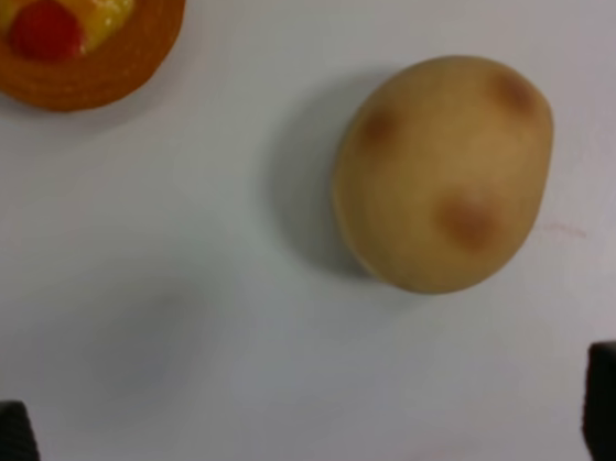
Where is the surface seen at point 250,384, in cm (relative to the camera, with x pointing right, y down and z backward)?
(-2.0, 5.3, -23.0)

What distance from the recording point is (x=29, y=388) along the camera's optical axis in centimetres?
22.7

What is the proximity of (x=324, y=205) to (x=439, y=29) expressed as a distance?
74 mm

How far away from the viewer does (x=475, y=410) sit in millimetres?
233

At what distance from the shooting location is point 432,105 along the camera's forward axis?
0.598 ft

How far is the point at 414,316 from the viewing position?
0.766 feet

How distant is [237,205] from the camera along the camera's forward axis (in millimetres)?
232

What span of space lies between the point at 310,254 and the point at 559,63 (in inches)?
4.35

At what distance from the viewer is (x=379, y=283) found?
23.3 centimetres

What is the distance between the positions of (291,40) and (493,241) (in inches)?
4.01

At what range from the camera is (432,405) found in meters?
0.232

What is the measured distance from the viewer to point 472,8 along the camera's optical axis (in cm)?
23.7

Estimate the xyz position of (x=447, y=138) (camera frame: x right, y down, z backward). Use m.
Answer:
(0.037, -0.025, -0.180)

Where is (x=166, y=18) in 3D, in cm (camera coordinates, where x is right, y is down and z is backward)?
(-4.3, -6.5, -20.5)

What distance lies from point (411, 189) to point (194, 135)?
0.290ft

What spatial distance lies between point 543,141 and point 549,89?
5.3 cm

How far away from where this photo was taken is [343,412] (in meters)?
0.231

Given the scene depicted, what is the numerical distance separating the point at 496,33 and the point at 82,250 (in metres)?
0.162
